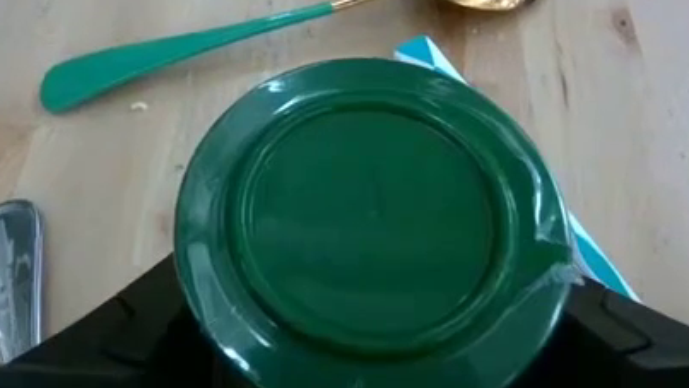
Calculate the distance from the point at (600, 194) to the plain steel spoon at (7, 265). Roughly is fine. Spell it out. Answer: Nineteen centimetres.
Range to the green handle at (272, 17)? Roughly is fine. Spell it out. Answer: Twenty centimetres.
Distance of the plain steel spoon at (7, 265) from the lens? Roughly is fine. Spell it out. Answer: Sixteen centimetres.
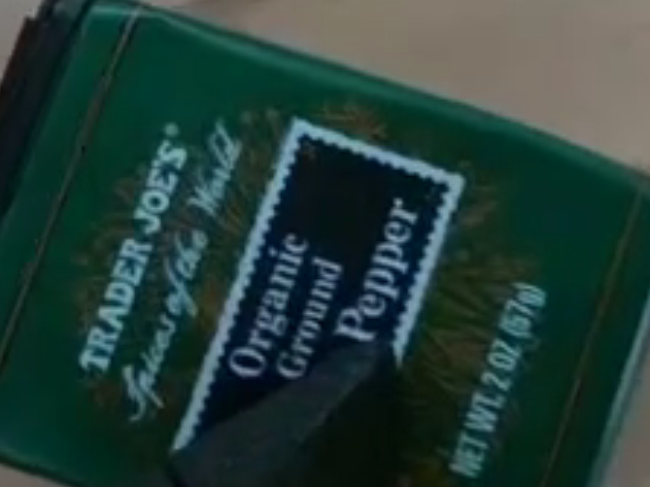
Calculate the distance from the green pepper tin at (287, 310) to the point at (429, 51). Roughly is fine. Spell it out. Answer: Five centimetres.
Range to the point at (604, 21)? Roughly is fine. Spell it out. Answer: Fourteen centimetres.
Distance of the green pepper tin at (287, 310) from the lens? Roughly is fine. Spell it out. Answer: Eleven centimetres.
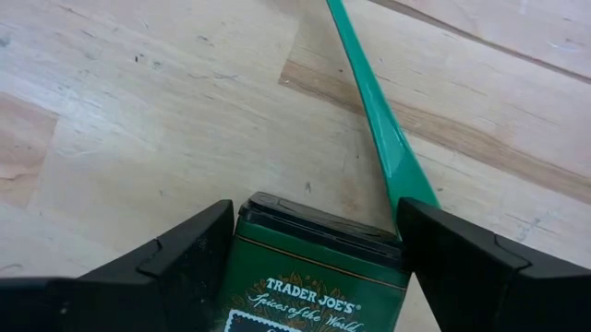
Calculate the distance from the green-handled spoon at (374, 121) to the green spice tin at (319, 278). Roughly is fine. Spell it out. Answer: Six centimetres.
Range to the green-handled spoon at (374, 121)? Roughly is fine. Spell it out. Answer: Twelve centimetres.
Distance of the green spice tin at (319, 278) from the lens? Roughly is fine. Spell it out. Answer: Nine centimetres.
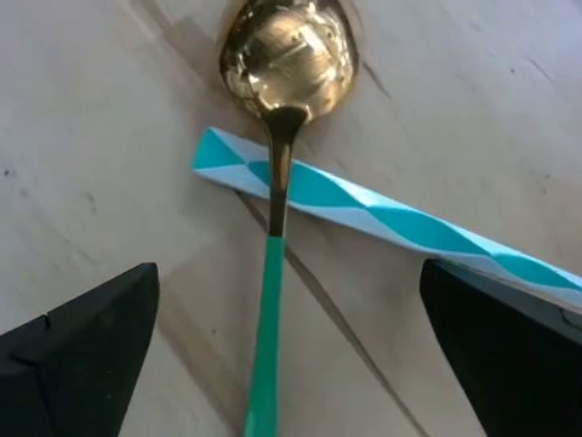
Calculate the distance from the teal-and-white handle at (410, 228) to the gold spoon at (289, 52). Roughly is fine. Spell it out. Answer: Six centimetres.
Range to the point at (401, 368)? Roughly is fine. Spell it out. Answer: Twelve centimetres.
Distance of the gold spoon at (289, 52) from the lens? Roughly is fine. Spell it out. Answer: Eleven centimetres.
